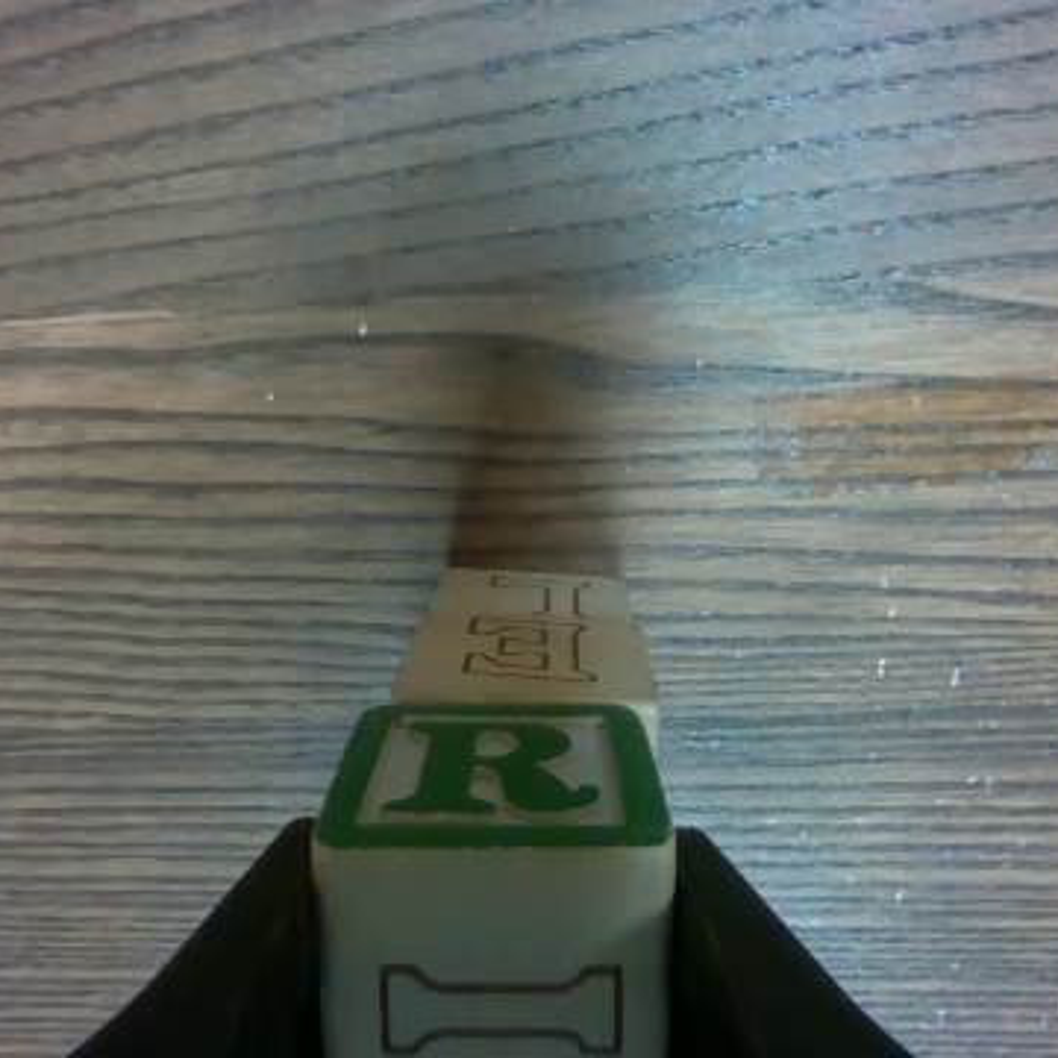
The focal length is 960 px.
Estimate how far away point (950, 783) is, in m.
0.168
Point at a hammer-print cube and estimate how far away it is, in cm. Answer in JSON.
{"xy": [495, 839], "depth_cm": 8.0}
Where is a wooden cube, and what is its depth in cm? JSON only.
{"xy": [527, 636], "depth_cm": 12.5}
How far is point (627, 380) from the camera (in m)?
0.156
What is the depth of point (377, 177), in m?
0.151
